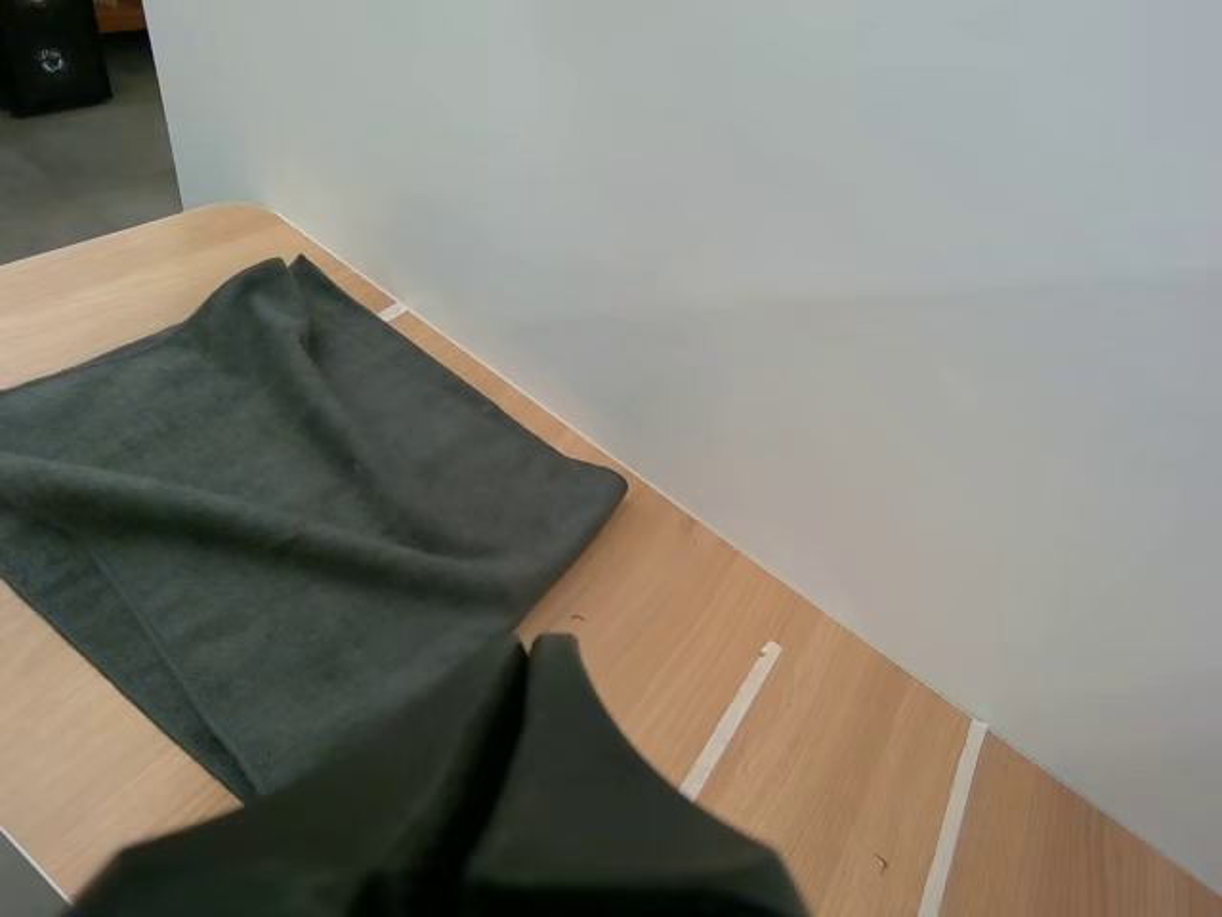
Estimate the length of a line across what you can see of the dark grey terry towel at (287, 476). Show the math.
Real size ≈ 34.3 cm
Edges: (105, 672), (412, 344)
Apparent size = sqrt((412 - 105)^2 + (672 - 344)^2) = 449 px
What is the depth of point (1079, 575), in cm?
46.3
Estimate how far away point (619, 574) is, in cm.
56.8
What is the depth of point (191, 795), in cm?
39.0
